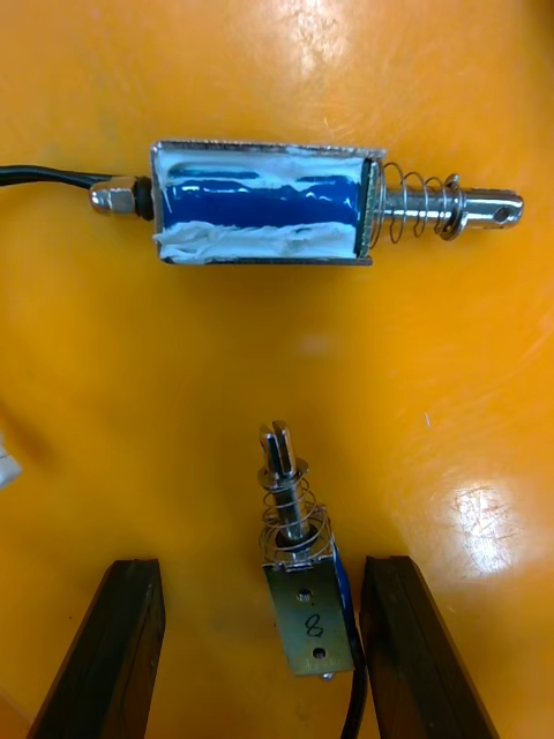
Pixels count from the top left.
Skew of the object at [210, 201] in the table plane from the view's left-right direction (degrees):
2°
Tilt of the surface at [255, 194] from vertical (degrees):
87°
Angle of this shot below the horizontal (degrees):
68°
